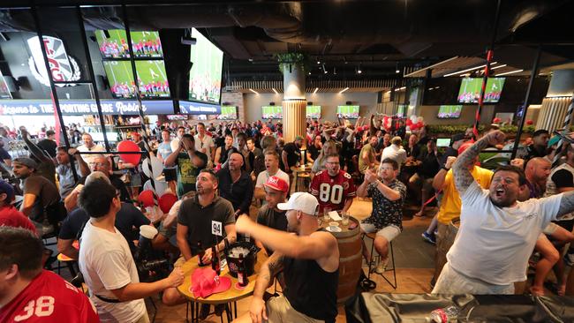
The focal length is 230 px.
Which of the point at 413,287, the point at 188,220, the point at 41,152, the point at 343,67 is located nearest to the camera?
the point at 188,220

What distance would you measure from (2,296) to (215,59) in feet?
18.2

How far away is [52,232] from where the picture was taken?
3395mm

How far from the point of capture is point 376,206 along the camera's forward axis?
3326 mm

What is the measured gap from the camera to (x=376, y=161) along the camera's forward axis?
6.50 metres

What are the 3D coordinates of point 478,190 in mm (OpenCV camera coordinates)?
(1653, 248, 1996)

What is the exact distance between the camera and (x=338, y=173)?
3488 mm

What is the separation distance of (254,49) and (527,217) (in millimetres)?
6597

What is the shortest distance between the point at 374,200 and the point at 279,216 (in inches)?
59.4

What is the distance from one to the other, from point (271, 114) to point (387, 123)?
11101 millimetres

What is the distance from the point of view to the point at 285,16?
11.0ft

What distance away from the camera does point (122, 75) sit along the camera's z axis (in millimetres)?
4242

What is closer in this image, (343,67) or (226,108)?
(343,67)

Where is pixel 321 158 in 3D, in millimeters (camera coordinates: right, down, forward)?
(708, -63, 4688)

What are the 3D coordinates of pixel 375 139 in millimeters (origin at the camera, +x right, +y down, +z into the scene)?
(2847, -694, 7406)

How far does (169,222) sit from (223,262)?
123 cm

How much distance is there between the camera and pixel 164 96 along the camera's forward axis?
424cm

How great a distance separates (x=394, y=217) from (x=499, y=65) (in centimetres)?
827

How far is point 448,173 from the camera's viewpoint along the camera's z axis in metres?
3.17

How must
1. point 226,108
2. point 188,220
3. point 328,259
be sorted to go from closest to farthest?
point 328,259 → point 188,220 → point 226,108

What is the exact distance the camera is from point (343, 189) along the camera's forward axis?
3.39m

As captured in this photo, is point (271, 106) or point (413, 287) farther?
point (271, 106)

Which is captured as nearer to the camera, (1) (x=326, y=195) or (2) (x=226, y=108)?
(1) (x=326, y=195)
